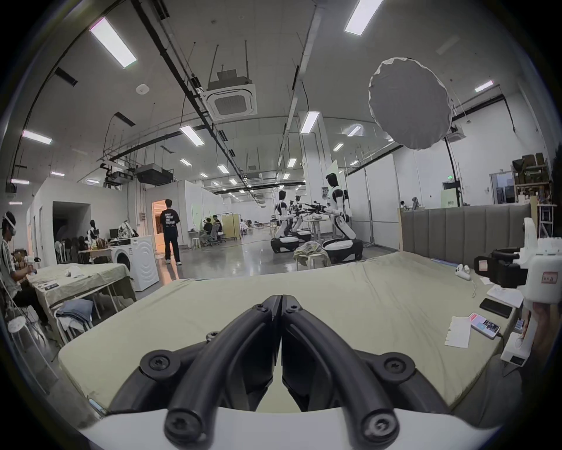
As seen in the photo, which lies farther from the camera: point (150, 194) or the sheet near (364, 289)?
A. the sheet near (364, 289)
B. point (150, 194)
B. point (150, 194)
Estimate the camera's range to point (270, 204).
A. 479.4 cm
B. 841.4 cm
B. 841.4 cm
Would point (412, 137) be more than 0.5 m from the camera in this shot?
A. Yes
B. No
A. Yes
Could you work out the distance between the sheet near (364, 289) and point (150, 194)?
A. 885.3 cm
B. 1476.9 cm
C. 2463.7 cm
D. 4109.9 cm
A. 885.3 cm
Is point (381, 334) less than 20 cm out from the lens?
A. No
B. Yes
A. No
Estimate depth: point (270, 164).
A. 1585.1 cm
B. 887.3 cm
B. 887.3 cm
